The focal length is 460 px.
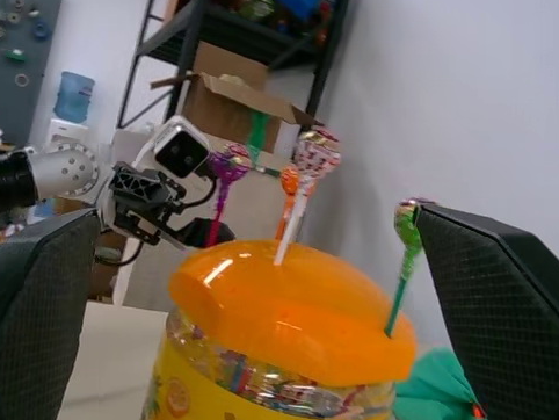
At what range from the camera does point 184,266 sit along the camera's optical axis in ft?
0.851

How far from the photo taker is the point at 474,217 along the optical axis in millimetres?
88

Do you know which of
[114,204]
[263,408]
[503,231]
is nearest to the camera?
[503,231]

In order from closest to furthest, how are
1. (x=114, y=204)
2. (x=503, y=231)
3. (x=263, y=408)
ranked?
(x=503, y=231), (x=263, y=408), (x=114, y=204)

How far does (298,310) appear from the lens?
229 millimetres

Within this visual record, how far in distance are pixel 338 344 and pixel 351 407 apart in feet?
0.118

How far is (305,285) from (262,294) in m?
0.026

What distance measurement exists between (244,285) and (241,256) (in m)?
0.030

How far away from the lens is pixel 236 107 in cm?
113.1

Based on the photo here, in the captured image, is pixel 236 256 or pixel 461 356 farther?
pixel 236 256

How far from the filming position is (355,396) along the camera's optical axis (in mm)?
235

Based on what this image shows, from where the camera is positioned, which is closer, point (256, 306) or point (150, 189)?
point (256, 306)

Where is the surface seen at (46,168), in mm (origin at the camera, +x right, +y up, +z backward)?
(-209, 37, -392)

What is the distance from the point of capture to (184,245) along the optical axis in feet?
1.383

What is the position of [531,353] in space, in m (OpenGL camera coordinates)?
(0.036, -0.020, -0.068)

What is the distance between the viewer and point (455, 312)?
8.9 centimetres

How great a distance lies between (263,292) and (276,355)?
0.102 ft

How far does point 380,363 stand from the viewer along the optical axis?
0.785 ft

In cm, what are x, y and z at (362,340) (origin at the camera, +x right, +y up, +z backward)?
(4.1, -6.5, -23.5)

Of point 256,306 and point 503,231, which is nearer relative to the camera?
point 503,231

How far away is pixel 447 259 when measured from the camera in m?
0.093
